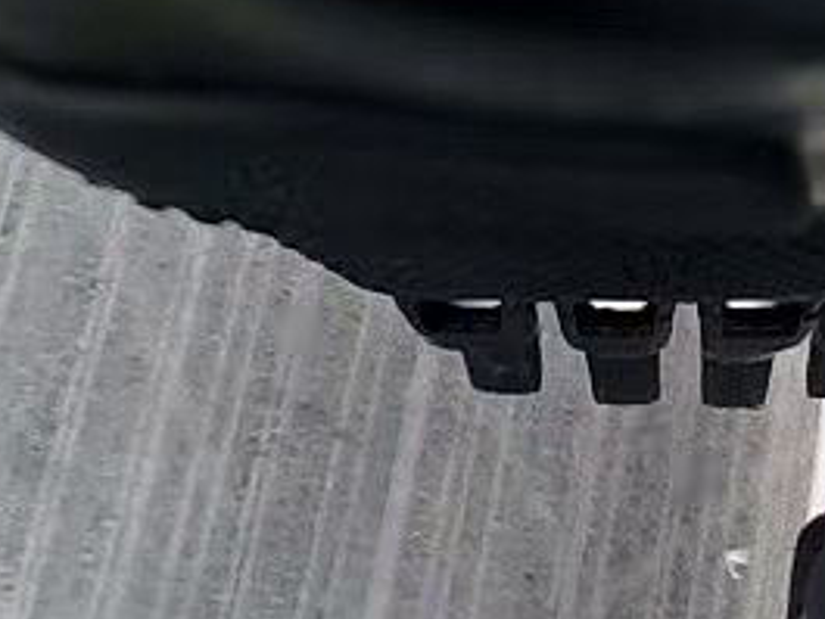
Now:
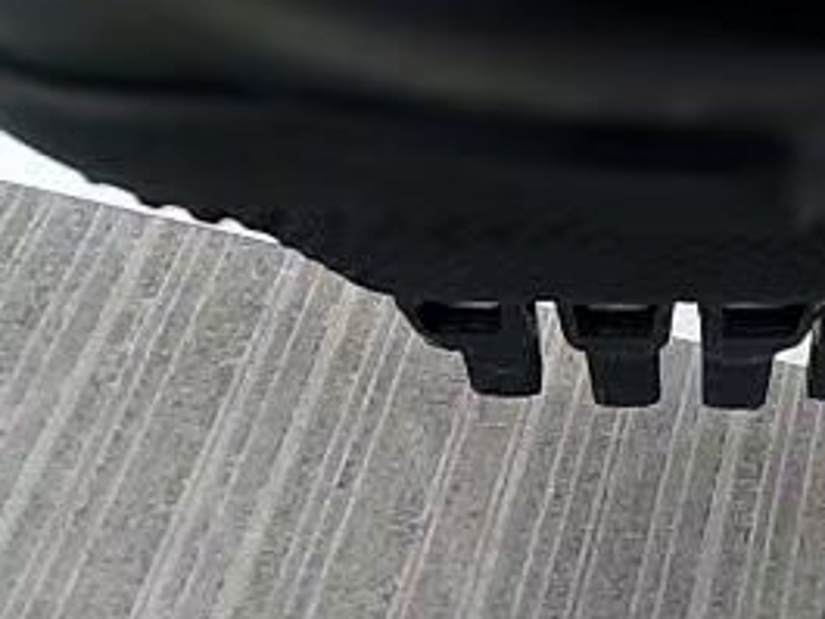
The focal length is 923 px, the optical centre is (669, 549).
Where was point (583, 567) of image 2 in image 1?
[294, 324]
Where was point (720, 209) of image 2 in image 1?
on the gripper
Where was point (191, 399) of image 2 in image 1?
out of view
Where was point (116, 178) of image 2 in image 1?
on the gripper
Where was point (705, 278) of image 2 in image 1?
on the gripper
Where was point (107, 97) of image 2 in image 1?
on the gripper
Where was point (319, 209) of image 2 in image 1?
on the gripper
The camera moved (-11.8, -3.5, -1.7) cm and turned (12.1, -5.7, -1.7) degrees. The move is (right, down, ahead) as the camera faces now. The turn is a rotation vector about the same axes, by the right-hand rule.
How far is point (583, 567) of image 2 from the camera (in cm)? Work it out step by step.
In image 1: (294, 324)
Lens distortion: small
Corrected for the turn = (294, 324) rotated by (-12.1, 5.7, 1.7) degrees = (410, 518)
Shift in x = 410 − 583 = -173 px
Pixels from centre = 410 − 669 = -259 px
Depth = (focal length × move right − pixels from centre × move ahead) / shift = (923 × (-11.8) − (-259) × (-1.7)) / (-173) = (-10891.4 − 440.3) / (-173) = -11331.7 / (-173) = 65.5 cm
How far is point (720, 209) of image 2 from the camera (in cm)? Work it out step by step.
In image 1: it moves with the camera, so can't triangulate
Depth by eye ≈ 5.9 cm
